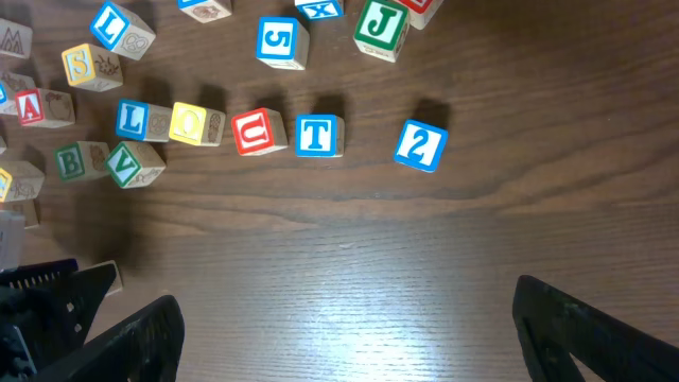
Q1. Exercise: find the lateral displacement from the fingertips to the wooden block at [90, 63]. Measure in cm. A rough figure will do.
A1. left: 21

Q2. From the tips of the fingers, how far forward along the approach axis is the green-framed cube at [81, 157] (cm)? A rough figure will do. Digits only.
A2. 21

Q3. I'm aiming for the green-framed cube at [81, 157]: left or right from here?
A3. left

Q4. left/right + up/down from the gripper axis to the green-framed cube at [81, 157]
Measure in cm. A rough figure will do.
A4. left: 22, then down: 3

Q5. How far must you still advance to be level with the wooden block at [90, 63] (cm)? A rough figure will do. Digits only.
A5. 23

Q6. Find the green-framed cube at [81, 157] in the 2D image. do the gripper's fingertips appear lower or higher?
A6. lower

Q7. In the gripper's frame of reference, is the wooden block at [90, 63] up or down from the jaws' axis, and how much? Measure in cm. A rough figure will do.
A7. up: 5

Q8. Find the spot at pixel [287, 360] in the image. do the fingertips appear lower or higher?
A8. higher

